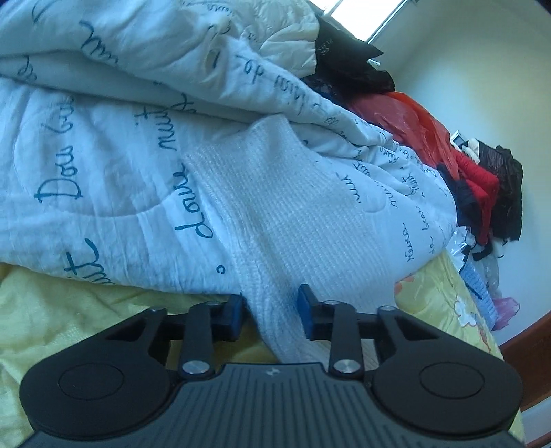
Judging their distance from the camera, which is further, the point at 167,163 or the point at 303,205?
the point at 303,205

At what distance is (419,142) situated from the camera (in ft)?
1.788

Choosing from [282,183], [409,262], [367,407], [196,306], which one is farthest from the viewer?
[409,262]

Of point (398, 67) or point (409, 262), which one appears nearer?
point (409, 262)

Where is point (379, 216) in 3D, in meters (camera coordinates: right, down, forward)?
(0.083, -0.010, 0.185)

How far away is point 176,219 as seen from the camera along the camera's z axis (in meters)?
0.108

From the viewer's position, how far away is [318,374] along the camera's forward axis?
0.188 ft

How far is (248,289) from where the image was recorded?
0.114m

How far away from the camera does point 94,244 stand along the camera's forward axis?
0.082 metres

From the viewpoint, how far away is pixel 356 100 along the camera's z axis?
0.596 m

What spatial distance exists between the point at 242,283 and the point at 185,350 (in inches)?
2.01

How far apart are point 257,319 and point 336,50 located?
0.632 m

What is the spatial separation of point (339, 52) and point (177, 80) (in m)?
0.575

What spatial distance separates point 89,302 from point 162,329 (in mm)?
40

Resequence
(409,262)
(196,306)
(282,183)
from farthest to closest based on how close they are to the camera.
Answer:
(409,262), (282,183), (196,306)

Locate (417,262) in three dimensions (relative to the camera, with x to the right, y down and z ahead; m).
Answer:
(0.137, 0.032, 0.212)

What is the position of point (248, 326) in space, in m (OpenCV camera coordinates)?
(-0.011, 0.049, 0.122)

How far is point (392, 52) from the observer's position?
5.761 ft

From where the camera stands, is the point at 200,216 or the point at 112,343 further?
the point at 200,216

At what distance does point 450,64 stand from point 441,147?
6.615 ft

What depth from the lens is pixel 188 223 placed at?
0.110 metres

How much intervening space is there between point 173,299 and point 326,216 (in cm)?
9.6

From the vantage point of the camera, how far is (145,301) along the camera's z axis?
102mm
